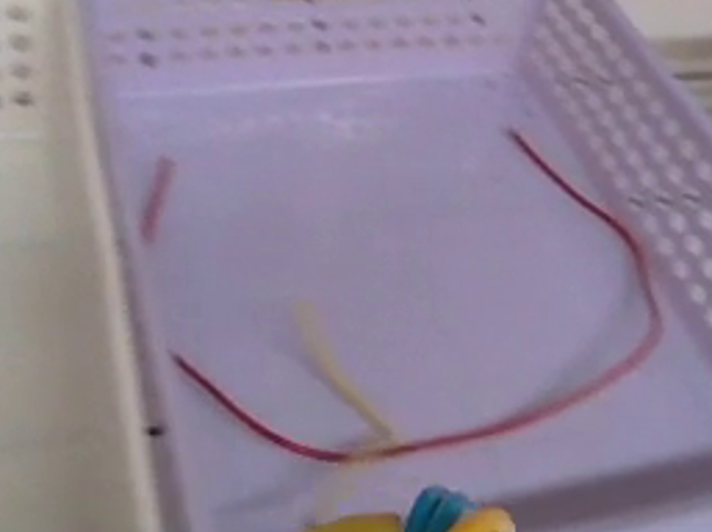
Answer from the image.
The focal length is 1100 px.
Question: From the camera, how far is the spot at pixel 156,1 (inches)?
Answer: 20.2 in.

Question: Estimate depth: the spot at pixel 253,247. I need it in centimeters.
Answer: 48.5 cm.

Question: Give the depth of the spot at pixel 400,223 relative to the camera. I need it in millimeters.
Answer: 511 mm.

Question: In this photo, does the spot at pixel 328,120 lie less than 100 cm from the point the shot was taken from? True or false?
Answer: True.

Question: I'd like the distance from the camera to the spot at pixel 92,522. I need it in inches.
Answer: 15.1 in.

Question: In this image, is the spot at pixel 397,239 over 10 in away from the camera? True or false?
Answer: True.

